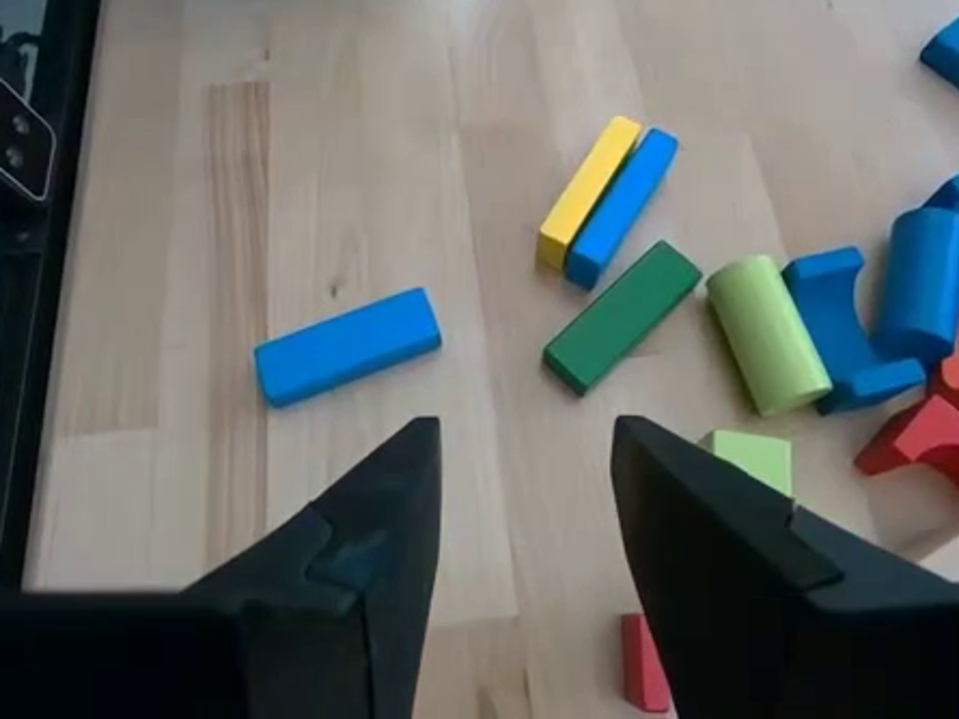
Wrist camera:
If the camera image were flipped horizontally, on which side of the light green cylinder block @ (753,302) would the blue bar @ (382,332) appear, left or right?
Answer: Right.
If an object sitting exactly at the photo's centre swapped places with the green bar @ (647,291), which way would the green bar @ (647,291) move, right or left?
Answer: Left.
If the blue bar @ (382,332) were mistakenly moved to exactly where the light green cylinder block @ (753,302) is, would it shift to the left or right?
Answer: Right.
